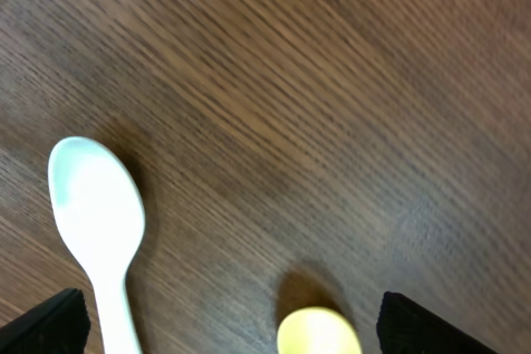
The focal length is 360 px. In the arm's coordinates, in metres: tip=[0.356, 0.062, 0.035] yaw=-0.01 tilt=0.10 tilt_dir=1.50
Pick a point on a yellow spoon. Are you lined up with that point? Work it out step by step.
Yellow spoon: pixel (318, 342)
Spot straight below the gripper: (231, 223)
Offset right in the picture ≈ 0.038 m
Offset up in the picture ≈ -0.054 m
Picture right, in the arm's axes = (cos(yaw), sin(yaw)) = (cos(-0.01), sin(-0.01)) = (1.000, -0.010)
Picture up, in the arm's axes = (-sin(yaw), cos(yaw)) = (0.010, 1.000)
Move = offset right × picture right + offset up × picture up = 0.038 × (1.000, -0.010) + (-0.054) × (0.010, 1.000) = (0.037, -0.054) m
New position = tip + move = (0.356, 0.062) + (0.037, -0.054) = (0.393, 0.008) m
Length of the move = √(0.037² + (-0.054)²) = 0.065 m
Lined up (within 0.02 m)? 0.065 ≥ 0.02, so no
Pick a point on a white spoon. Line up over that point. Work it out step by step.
White spoon: pixel (97, 206)
Spot straight below the gripper: (231, 223)
Offset right in the picture ≈ -0.047 m
Offset up in the picture ≈ 0.012 m
Picture right, in the arm's axes = (cos(yaw), sin(yaw)) = (cos(-0.01), sin(-0.01)) = (1.000, -0.010)
Picture up, in the arm's axes = (-sin(yaw), cos(yaw)) = (0.010, 1.000)
Move = offset right × picture right + offset up × picture up = -0.047 × (1.000, -0.010) + 0.012 × (0.010, 1.000) = (-0.047, 0.012) m
New position = tip + move = (0.356, 0.062) + (-0.047, 0.012) = (0.309, 0.074) m
Length of the move = √((-0.047)² + 0.012²) = 0.049 m
Lined up before the move (within 0.02 m)? 0.049 ≥ 0.02, so no
